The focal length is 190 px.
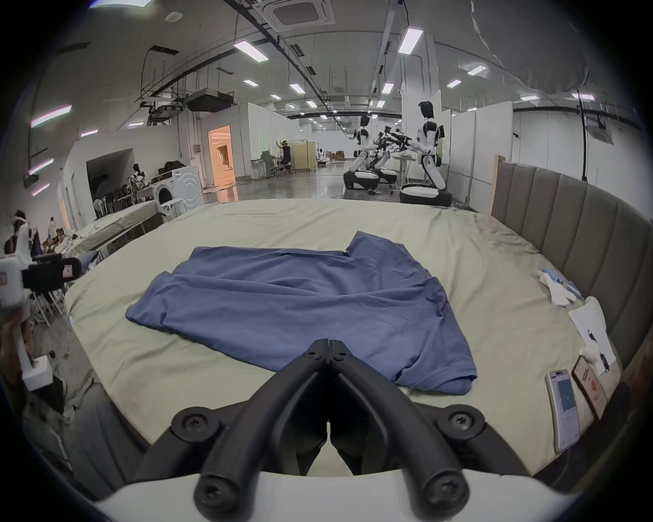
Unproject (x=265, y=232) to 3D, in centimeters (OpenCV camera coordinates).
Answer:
(-20.8, -9.8, 63.6)

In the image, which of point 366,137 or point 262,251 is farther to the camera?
point 366,137

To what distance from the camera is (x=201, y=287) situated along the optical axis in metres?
0.36

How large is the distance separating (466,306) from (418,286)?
112 millimetres

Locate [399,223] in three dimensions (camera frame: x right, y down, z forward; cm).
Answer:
(27.4, -14.0, 68.5)

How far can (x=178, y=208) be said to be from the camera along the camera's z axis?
1.91 metres

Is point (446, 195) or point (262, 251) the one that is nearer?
point (262, 251)

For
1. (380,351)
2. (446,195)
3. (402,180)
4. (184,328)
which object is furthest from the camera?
(402,180)

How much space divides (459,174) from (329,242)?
3.81 meters

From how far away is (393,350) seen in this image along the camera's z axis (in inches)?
8.91

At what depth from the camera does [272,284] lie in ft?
1.19

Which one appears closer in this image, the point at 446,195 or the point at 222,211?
the point at 222,211

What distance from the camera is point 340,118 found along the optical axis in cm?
665.3

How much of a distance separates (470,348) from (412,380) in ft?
0.41

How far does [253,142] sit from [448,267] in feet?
25.92

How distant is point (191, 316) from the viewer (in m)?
0.28

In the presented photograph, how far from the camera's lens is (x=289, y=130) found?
698.9 cm

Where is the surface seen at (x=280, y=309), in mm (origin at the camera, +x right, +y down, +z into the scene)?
(-77, 80, 311)

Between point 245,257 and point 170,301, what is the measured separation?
218mm

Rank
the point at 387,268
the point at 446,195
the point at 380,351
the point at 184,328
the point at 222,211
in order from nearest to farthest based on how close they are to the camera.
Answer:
the point at 380,351
the point at 184,328
the point at 387,268
the point at 222,211
the point at 446,195

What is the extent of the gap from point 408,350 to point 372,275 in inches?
7.10

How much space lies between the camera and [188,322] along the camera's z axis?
0.27 meters

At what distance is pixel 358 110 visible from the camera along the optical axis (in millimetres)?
6600
